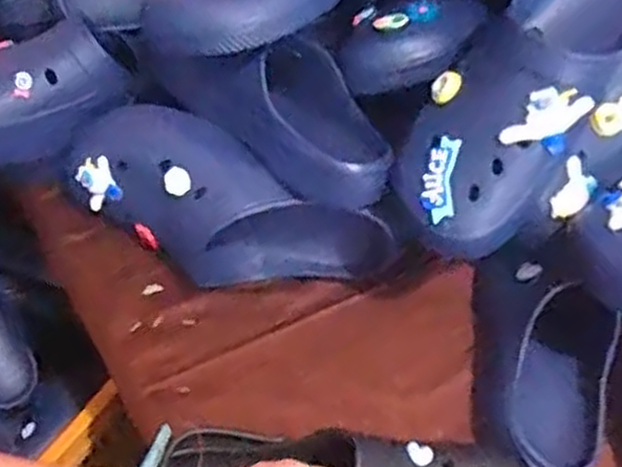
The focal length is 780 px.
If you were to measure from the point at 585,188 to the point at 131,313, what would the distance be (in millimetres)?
382

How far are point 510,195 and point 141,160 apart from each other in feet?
0.96

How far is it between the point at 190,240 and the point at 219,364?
109 millimetres

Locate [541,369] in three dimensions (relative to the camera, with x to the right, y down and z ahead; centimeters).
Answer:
(18.2, 11.0, 65.8)

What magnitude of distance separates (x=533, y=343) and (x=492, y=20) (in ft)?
0.84

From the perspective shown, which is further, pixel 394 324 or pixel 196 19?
pixel 394 324

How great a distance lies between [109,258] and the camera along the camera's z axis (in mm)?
696

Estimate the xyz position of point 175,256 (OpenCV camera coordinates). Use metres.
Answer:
(-0.120, 0.020, 0.678)

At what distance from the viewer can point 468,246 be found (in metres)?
0.59

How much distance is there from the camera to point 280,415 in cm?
65.3

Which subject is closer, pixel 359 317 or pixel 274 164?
pixel 274 164

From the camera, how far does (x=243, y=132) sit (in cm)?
62.9

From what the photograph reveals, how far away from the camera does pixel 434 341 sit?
69.3 centimetres

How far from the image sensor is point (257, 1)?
0.60 metres

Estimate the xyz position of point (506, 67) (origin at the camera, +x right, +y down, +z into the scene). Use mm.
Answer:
(139, -120, 597)

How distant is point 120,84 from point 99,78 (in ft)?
0.06

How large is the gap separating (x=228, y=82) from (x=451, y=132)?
0.573 feet

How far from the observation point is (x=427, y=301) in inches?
27.95

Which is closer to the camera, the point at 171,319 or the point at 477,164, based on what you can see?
the point at 477,164

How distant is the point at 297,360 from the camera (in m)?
0.68

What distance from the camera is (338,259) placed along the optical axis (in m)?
0.70
